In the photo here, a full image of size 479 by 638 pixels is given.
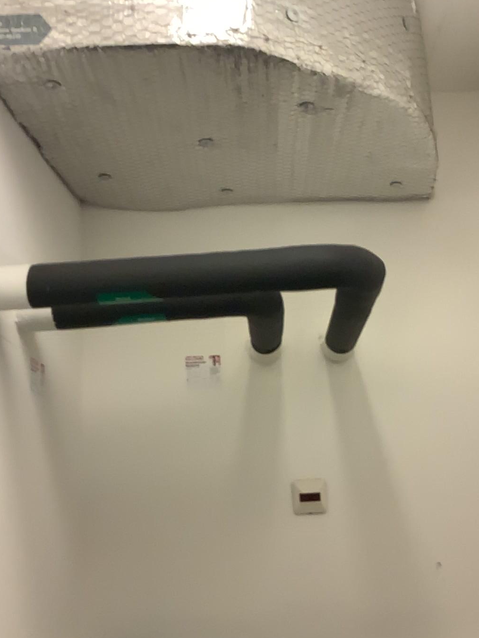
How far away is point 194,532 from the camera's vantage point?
1973 mm

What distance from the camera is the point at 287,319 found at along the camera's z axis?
205cm

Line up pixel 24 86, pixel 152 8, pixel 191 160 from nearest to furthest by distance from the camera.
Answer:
pixel 152 8 → pixel 24 86 → pixel 191 160

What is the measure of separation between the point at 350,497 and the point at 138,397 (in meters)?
0.62

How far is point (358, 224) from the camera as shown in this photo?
7.13ft

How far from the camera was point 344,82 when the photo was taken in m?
1.55

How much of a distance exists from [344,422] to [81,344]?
726 mm

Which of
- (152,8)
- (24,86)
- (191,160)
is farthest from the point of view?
(191,160)

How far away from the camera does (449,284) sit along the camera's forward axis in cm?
212

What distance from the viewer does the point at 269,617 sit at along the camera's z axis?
6.32 feet

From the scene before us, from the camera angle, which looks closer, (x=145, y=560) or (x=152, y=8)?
(x=152, y=8)

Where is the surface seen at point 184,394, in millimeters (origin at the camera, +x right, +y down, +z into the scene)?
(-148, 203, 2056)

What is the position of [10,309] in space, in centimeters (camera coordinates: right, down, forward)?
(-44, -2, 149)

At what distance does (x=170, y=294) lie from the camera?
1.46m

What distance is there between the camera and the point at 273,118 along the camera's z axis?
5.49 ft

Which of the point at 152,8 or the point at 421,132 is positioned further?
the point at 421,132

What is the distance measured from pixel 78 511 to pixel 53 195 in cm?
80

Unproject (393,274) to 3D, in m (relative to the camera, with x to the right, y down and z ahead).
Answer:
(0.44, -0.13, 2.13)

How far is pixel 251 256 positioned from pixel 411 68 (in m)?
0.75

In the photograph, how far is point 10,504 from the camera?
1467 mm

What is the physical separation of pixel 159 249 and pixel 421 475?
958mm

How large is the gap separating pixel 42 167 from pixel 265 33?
0.67 meters
